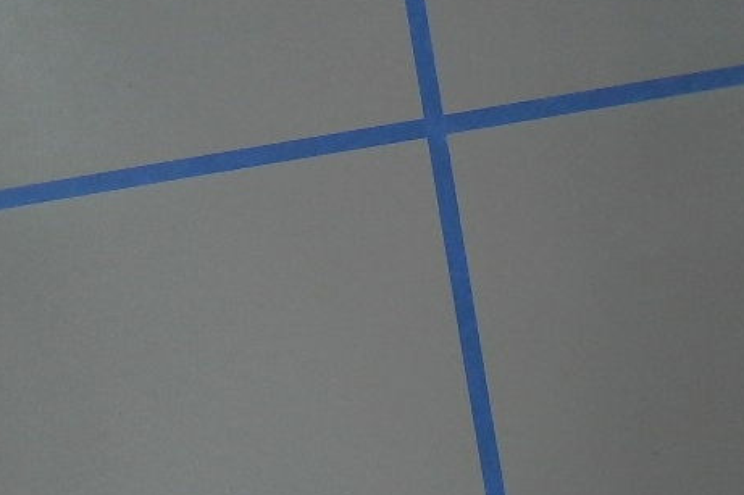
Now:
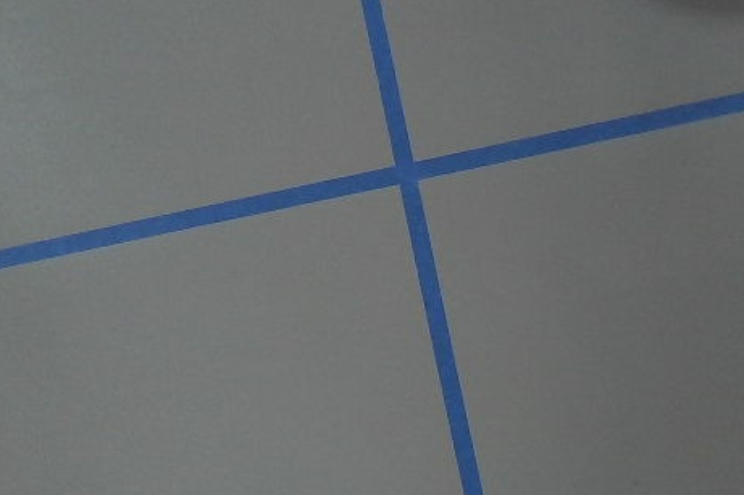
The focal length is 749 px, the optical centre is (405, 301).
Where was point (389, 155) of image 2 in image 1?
[418, 106]
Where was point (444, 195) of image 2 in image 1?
[473, 152]
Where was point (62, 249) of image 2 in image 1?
[74, 190]
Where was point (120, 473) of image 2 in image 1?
[127, 423]
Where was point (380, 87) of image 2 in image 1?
[411, 35]
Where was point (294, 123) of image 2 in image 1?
[320, 68]
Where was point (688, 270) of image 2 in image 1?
[722, 239]
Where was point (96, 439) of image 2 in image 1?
[103, 388]
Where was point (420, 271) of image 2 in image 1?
[445, 229]
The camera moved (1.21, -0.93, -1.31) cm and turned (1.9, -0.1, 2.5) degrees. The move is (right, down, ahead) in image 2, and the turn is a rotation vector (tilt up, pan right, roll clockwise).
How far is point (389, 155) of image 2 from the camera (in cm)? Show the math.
Same point in image 1: (418, 106)
Lens distortion: small
With the camera's turn undone = (418, 106) rotated by (-1.9, 0.1, -2.5) degrees = (411, 132)
Shift in y = 132 − 155 = -23 px
Pixels from centre = 132 − 301 = -169 px
Depth = (focal length × move down − pixels from centre × move ahead) / shift = (749 × (-0.93) − (-169) × (-1.31)) / (-23) = (-696.57 − 221.39) / (-23) = -917.96 / (-23) = 39.9 cm
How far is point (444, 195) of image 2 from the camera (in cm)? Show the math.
Same point in image 1: (473, 152)
Lens distortion: small
With the camera's turn undone = (473, 152) rotated by (-1.9, 0.1, -2.5) degrees = (468, 175)
Shift in x = 468 − 444 = 24 px
Pixels from centre = 468 − 405 = 63 px
Depth = (focal length × move right − pixels from centre × move ahead) / shift = (749 × 1.21 − 63 × (-1.31)) / 24 = (906.29 − (-82.53)) / 24 = 988.82 / 24 = 41.2 cm
